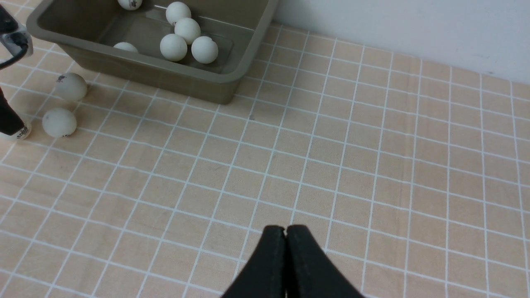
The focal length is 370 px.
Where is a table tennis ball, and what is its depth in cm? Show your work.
Position in the image: (59, 122)
Opposite edges: (59, 108), (59, 137)
Apparent size = 137 − 108 = 29 px
Physical size ≈ 3.8 cm
Depth = focal length × physical size / apparent size = 370 × 3.8 / 29 = 48.5 cm
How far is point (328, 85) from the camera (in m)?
0.58
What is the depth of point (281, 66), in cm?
59.7
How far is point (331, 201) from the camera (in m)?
0.48
